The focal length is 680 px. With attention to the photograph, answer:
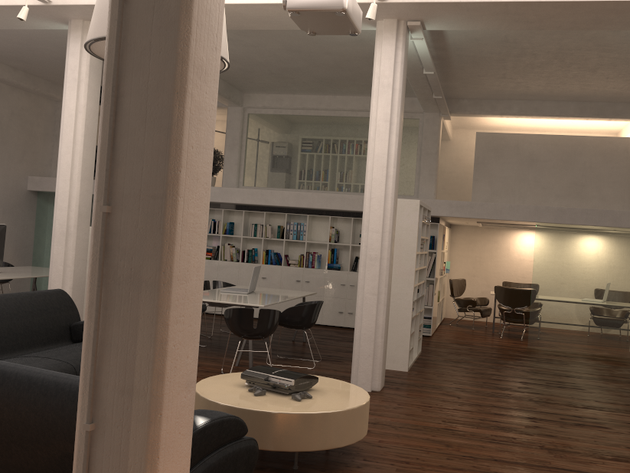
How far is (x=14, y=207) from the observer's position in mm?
16536

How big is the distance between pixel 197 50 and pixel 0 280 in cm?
1312

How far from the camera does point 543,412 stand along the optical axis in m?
8.55

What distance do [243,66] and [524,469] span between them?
391 inches

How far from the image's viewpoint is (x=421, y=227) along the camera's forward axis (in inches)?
443

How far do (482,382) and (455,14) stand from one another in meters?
5.32

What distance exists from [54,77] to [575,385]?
13249mm

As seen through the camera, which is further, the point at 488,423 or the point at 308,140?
the point at 308,140

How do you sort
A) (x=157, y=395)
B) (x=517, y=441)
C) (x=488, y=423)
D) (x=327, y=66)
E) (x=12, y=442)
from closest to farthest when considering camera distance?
(x=157, y=395), (x=12, y=442), (x=517, y=441), (x=488, y=423), (x=327, y=66)

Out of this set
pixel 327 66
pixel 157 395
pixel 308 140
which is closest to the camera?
pixel 157 395

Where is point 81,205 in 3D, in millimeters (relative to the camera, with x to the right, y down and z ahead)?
(-3537, -477, 10414)

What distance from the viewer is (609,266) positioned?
13797mm

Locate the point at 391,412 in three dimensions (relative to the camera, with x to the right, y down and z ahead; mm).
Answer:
(906, 2081, 8021)

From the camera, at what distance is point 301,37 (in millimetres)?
11433

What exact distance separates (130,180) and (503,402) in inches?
285

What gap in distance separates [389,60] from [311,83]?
587 centimetres

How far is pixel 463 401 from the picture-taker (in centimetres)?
886

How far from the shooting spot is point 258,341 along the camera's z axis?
1261 cm

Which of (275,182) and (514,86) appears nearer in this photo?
(514,86)

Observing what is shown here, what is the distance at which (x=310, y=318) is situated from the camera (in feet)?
34.3

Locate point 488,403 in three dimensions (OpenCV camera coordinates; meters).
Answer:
(2.26, 2.18, 8.82)

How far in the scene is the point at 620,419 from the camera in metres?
8.41

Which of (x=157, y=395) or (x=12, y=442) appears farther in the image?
(x=12, y=442)
